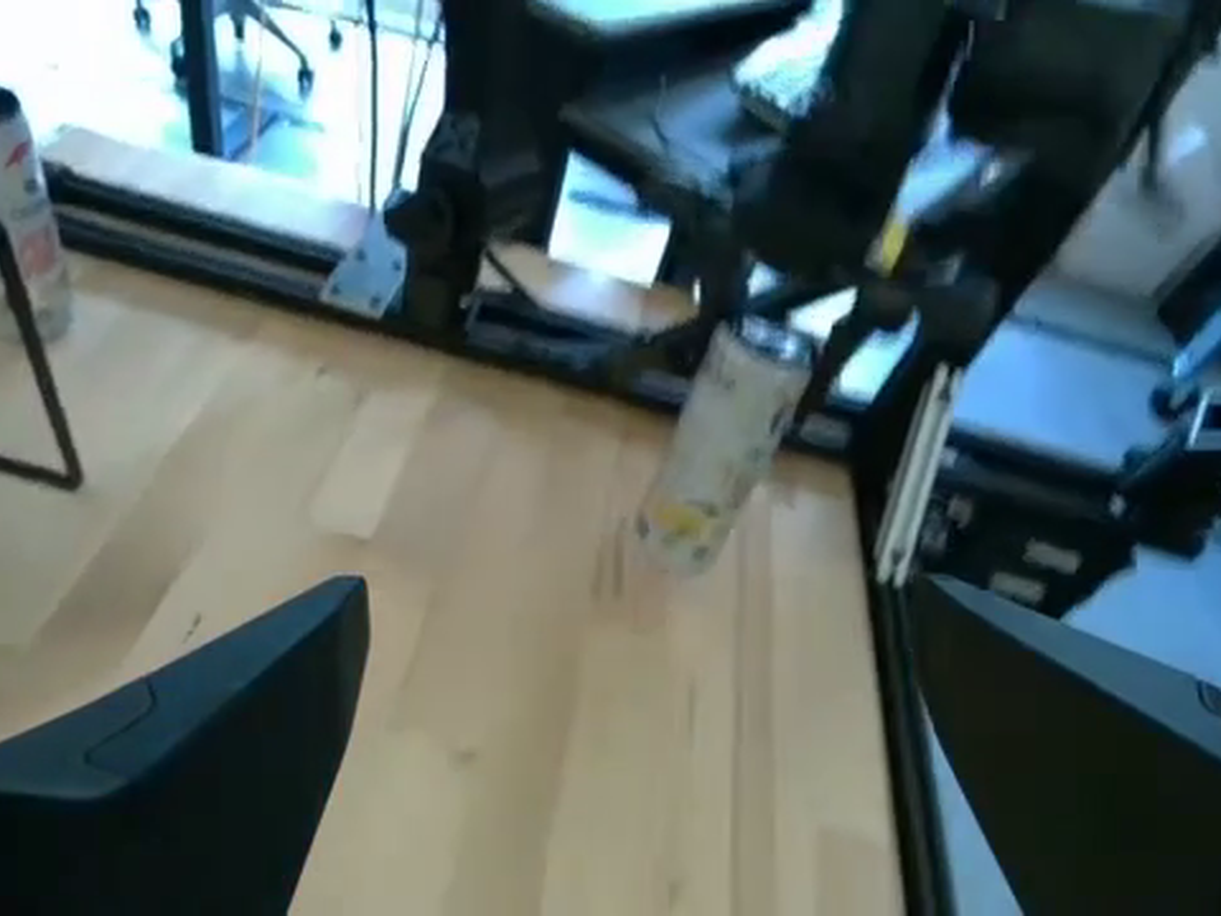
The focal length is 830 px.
1. Could you tell me the width of the can at [754, 377]?
a. 0.8cm
b. 5.5cm
c. 2.9cm
d. 1.5cm
b
